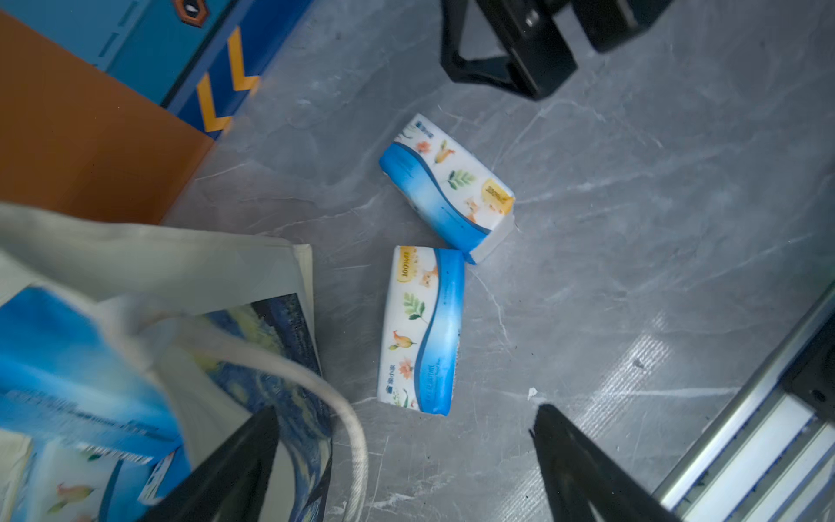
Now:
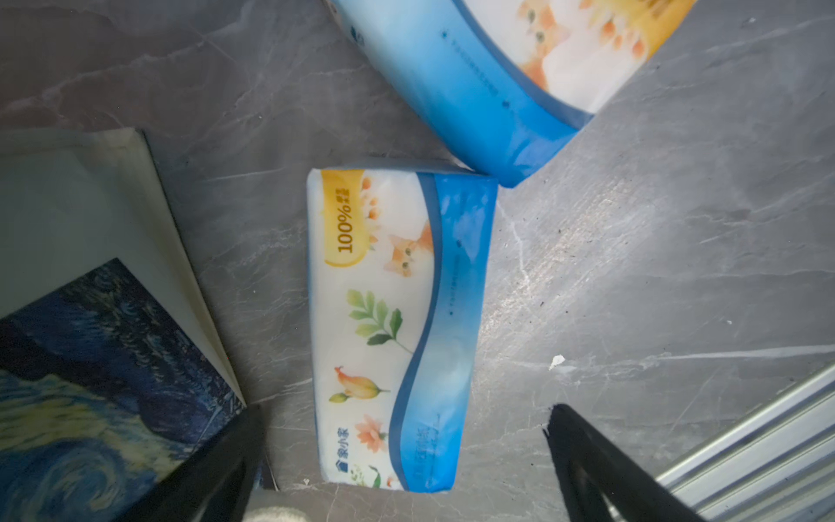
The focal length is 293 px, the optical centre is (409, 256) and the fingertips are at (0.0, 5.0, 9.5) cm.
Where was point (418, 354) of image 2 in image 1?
[431, 324]
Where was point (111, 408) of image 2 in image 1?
[284, 352]
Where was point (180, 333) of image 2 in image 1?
[312, 336]
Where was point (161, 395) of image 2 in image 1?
[300, 359]
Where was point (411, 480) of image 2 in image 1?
[423, 403]
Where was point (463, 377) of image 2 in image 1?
[452, 336]
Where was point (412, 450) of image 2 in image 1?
[425, 380]
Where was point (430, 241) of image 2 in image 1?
[437, 272]
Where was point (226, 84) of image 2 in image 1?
[356, 227]
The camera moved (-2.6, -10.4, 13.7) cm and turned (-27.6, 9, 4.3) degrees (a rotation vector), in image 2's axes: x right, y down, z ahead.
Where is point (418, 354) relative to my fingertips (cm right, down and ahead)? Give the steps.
Same point in image 1: (431, 324)
Lens distortion: small
Without the rotation = (431, 324) rotated by (27.6, -9, -4.3) degrees = (384, 180)
Disparity in y = 180 − 354 = -174 px
Pixels from centre = 180 − 256 = -76 px
Depth = (focal length × move down − pixels from centre × move ahead) / disparity = (293 × (-10.4) − (-76) × 13.7) / (-174) = (-3047.2 − (-1041.2)) / (-174) = -2006 / (-174) = 11.5 cm
Right of the camera ≈ 0.3 cm
Down from the camera ≈ 3.6 cm
From the fingertips = (right, down, depth) − fingertips = (0.3, 3.6, 11.5) − (0.0, 5.0, 9.5) = (0.3, -1.4, 2.0) cm
Is that point where the fingertips would close? no
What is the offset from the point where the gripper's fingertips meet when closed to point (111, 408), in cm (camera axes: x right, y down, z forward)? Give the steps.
Same point in image 1: (284, 352)
Lens distortion: small
Without the rotation = (284, 352) rotated by (27.6, -9, -4.3) degrees = (235, 220)
Disparity in y = 220 − 408 = -188 px
Pixels from centre = 220 − 256 = -36 px
Depth = (focal length × move down − pixels from centre × move ahead) / disparity = (293 × (-10.4) − (-36) × 13.7) / (-188) = (-3047.2 − (-493.2)) / (-188) = -2554 / (-188) = 13.6 cm
Right of the camera ≈ -13.9 cm
Down from the camera ≈ 6.7 cm
From the fingertips = (right, down, depth) − fingertips = (-13.9, 6.7, 13.6) − (0.0, 5.0, 9.5) = (-13.9, 1.7, 4.1) cm
Is that point where the fingertips would close? no
